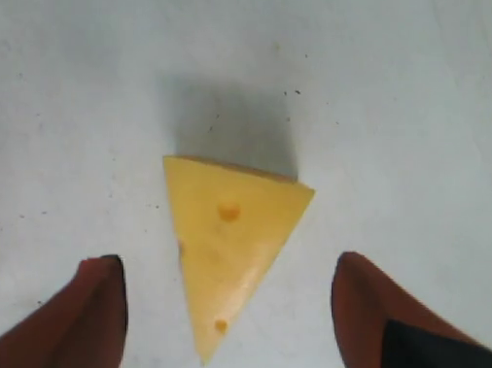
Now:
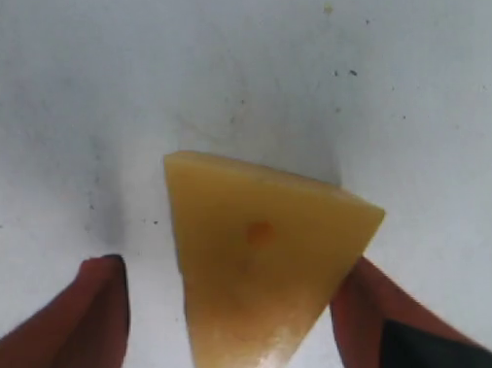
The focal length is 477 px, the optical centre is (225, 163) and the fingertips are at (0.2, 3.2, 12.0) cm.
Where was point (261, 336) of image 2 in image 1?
[232, 280]
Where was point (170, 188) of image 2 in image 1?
[167, 181]
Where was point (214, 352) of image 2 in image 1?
[200, 292]
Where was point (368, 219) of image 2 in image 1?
[302, 197]
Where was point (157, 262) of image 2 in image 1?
[159, 236]
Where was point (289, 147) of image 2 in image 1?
[253, 148]
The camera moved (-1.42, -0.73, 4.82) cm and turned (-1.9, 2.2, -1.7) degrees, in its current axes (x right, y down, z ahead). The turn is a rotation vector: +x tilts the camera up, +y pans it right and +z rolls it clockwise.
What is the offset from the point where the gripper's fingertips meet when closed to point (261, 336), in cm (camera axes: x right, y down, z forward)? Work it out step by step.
Match in image 1: (232, 280)
Lens distortion: small
Without the rotation = (232, 280) rotated by (1.9, -2.2, 1.7) degrees = (210, 263)
Shift in y = 263 - 336 = -73 px
Pixels from centre = 263 - 163 = 100 px
Depth = (focal length * move down - pixels from centre * move ahead) / shift = (477 * (-0.73) - 100 * 4.82) / (-73) = (-348.21 - 482) / (-73) = -830.21 / (-73) = 11.4 cm
Right of the camera = (x - centre x) * depth / focal length = (261 - 225) * 11.4 / 477 = 0.9 cm
Down from the camera = (y - centre y) * depth / focal length = (336 - 163) * 11.4 / 477 = 4.1 cm
Offset = (right, down, depth) - fingertips = (0.9, 4.1, 11.4) - (0.2, 3.2, 12.0) = (0.7, 0.9, -0.6) cm
If I closed now, would that point be between the fingertips? yes
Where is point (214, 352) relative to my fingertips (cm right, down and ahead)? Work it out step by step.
Match in image 1: (200, 292)
Lens distortion: small
Without the rotation = (200, 292) rotated by (1.9, -2.2, 1.7) degrees = (178, 274)
Shift in y = 274 - 352 = -78 px
Pixels from centre = 274 - 163 = 111 px
Depth = (focal length * move down - pixels from centre * move ahead) / shift = (477 * (-0.73) - 111 * 4.82) / (-78) = (-348.21 - 535.02) / (-78) = -883.23 / (-78) = 11.3 cm
Right of the camera = (x - centre x) * depth / focal length = (214 - 225) * 11.3 / 477 = -0.3 cm
Down from the camera = (y - centre y) * depth / focal length = (352 - 163) * 11.3 / 477 = 4.5 cm
Offset = (right, down, depth) - fingertips = (-0.3, 4.5, 11.3) - (0.2, 3.2, 12.0) = (-0.5, 1.3, -0.7) cm
If I closed now, would that point be between the fingertips? yes
